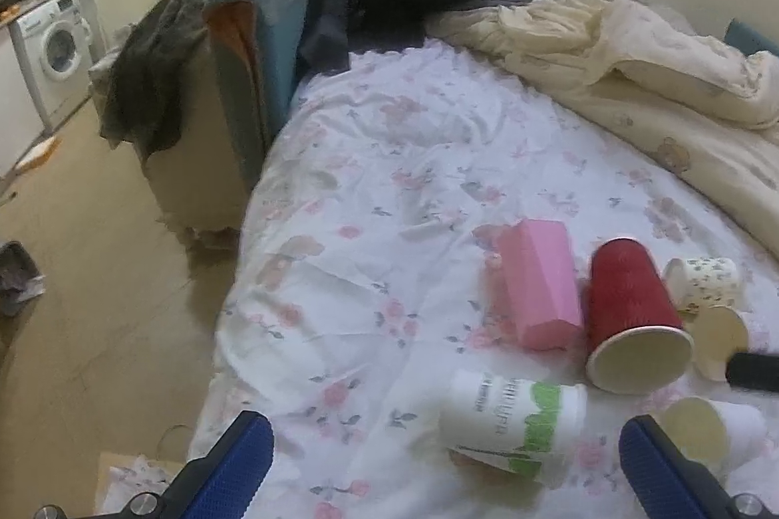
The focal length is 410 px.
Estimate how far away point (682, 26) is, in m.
1.092
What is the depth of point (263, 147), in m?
0.472
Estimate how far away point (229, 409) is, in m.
0.244
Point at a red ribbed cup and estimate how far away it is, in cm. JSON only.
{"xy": [640, 348], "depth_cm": 27.6}
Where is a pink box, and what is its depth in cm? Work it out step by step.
Pixel: (536, 249)
Opposite edges: (528, 219), (555, 347)
Size in pixels = sqrt((555 - 528)^2 + (347 - 219)^2) = 131 px
Physical size ≈ 10.8 cm
Depth = focal length * physical size / size in pixels = 410 * 10.8 / 131 = 33.8 cm
